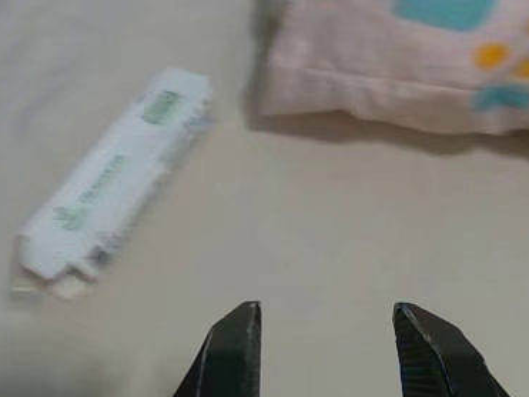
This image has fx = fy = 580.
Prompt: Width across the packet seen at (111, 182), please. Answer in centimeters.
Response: About 4.6 centimeters.

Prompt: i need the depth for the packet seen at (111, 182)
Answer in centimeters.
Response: Around 32.9 centimeters.

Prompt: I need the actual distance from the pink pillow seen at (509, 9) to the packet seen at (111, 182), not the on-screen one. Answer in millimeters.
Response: Approximately 238 millimeters.

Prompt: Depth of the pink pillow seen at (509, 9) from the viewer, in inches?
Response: Estimated at 12.2 inches.

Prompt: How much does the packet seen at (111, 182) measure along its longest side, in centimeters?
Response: I'd say 16.8 centimeters.

